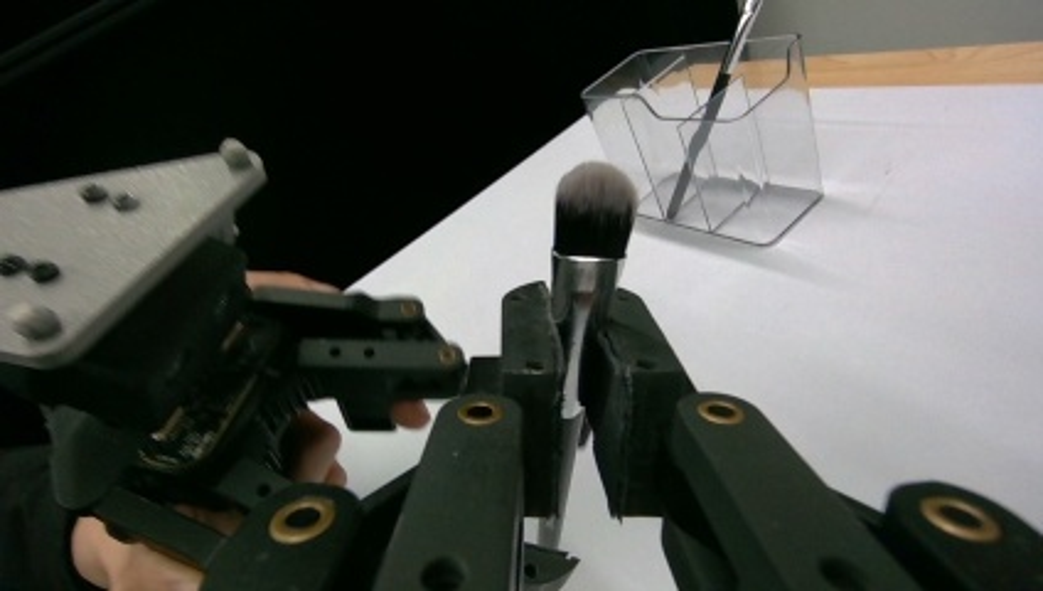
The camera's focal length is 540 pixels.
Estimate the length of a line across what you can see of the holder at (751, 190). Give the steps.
Real size: about 12.3 cm
Opposite edges: (689, 46), (716, 234)
Apparent size = sqrt((716 - 689)^2 + (234 - 46)^2) = 190 px
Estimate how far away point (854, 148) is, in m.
0.350
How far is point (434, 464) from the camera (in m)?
0.061
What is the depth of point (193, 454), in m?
0.134
